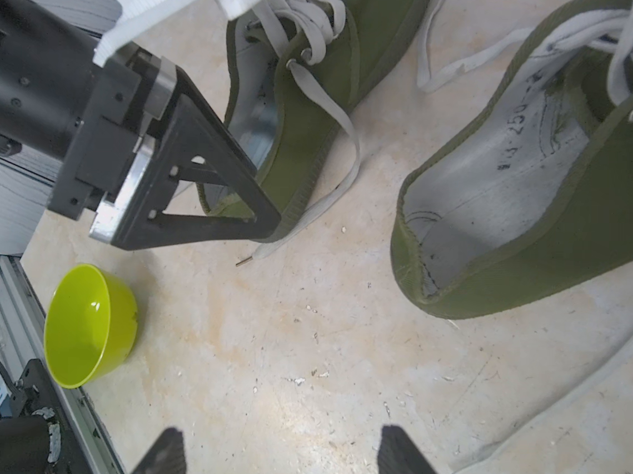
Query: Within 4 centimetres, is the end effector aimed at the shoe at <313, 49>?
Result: No
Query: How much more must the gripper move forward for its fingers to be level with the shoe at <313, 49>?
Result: 20.5 centimetres
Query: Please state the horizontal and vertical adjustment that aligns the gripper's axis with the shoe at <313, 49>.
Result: Right 1.8 centimetres, up 7.0 centimetres
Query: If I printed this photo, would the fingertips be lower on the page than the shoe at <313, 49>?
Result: Yes
